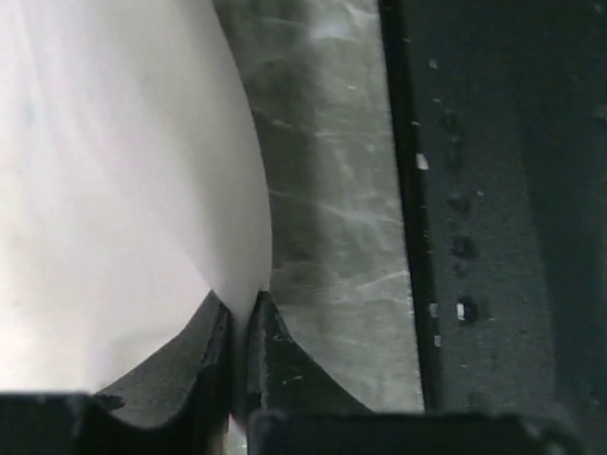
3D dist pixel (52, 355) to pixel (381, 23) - 17.3 centimeters
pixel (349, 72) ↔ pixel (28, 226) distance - 13.3 centimeters
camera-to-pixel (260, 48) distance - 19.9 centimeters
